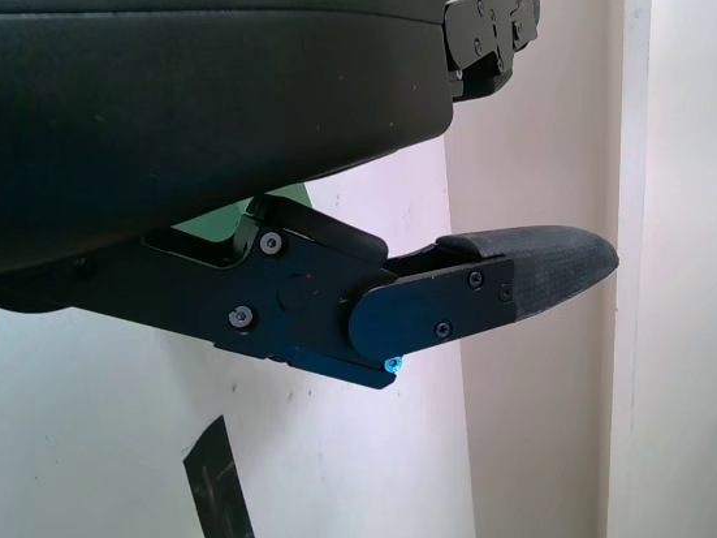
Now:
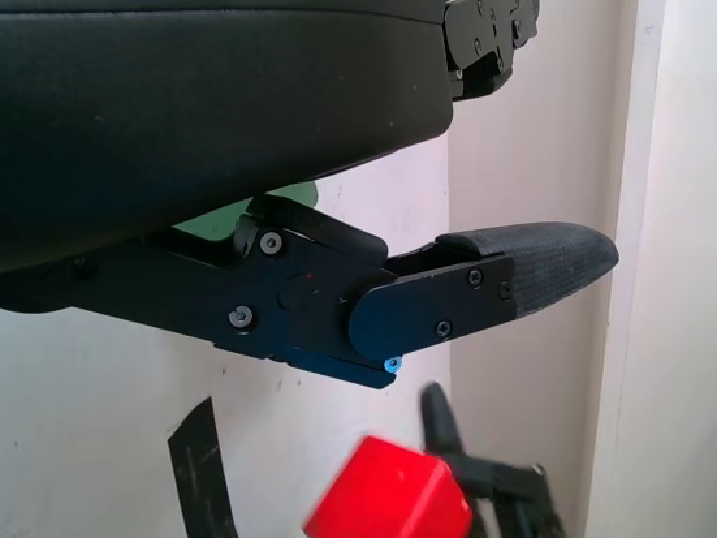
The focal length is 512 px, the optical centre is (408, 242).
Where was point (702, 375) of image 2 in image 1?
[713, 357]
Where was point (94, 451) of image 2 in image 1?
[109, 475]
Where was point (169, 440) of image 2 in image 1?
[185, 461]
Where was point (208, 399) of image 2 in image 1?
[220, 418]
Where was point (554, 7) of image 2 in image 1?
out of view
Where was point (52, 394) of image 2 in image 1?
[64, 421]
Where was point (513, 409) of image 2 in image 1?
[526, 403]
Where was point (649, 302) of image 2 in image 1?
[656, 287]
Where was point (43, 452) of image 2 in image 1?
[58, 480]
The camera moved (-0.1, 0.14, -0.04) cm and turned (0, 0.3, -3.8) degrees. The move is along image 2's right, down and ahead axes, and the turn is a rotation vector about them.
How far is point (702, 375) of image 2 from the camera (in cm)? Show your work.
Match in image 1: (713, 357)
Lens distortion: small
Corrected for the turn = (713, 357) rotated by (0, -0.3, 3.8) degrees = (701, 376)
Parallax in x = 701 - 702 = -1 px, too small to triangulate
Depth by eye ≈ 65.4 cm
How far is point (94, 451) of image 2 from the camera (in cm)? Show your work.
Match in image 1: (109, 475)
Lens distortion: small
Corrected for the turn = (109, 475) rotated by (0, -0.3, 3.8) degrees = (91, 455)
Parallax in y = 455 - 451 = 4 px, too small to triangulate
Depth by eye ≈ 17.3 cm
